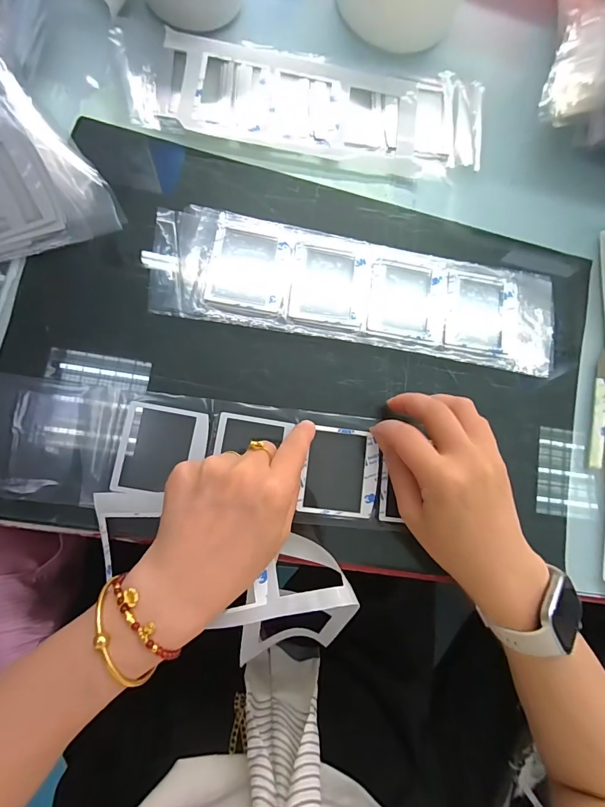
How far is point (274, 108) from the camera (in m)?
0.34
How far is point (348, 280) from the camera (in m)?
0.33
